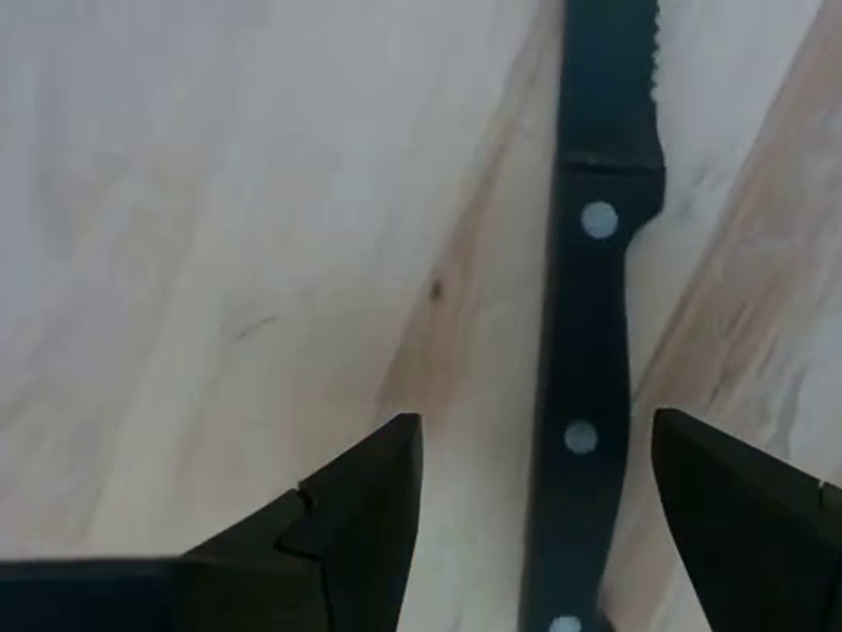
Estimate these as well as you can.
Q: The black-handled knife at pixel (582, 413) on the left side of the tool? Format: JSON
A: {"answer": false}
